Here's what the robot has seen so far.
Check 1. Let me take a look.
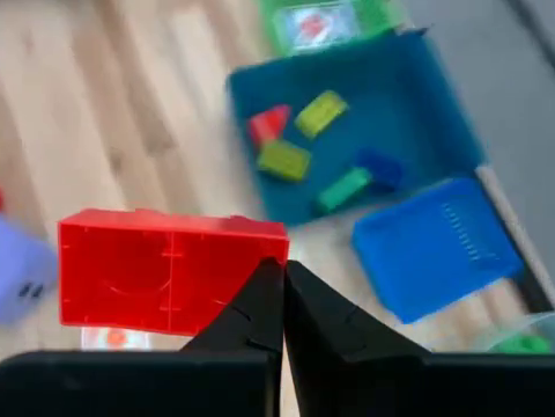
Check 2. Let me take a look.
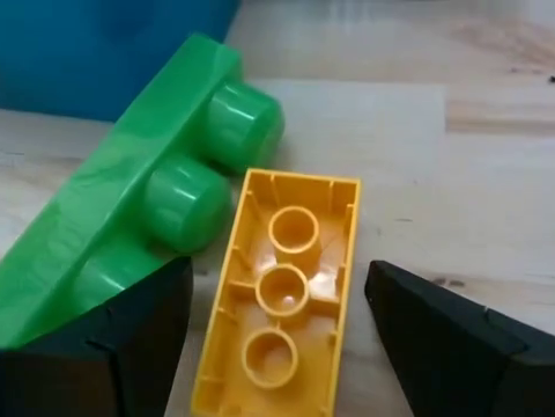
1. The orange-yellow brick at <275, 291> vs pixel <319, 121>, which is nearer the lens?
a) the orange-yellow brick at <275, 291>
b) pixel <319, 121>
a
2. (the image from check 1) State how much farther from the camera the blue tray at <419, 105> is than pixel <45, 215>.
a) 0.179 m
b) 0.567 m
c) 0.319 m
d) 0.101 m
d
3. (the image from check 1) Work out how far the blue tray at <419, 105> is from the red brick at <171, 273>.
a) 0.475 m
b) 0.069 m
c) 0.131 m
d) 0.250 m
a
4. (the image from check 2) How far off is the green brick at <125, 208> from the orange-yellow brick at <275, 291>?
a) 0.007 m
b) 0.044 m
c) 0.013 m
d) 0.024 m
b
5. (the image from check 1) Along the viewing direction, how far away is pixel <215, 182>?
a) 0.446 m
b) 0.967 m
a
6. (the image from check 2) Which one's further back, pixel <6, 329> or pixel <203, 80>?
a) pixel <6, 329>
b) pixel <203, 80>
b
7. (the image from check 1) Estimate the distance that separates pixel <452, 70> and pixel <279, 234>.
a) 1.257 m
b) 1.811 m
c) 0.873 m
b
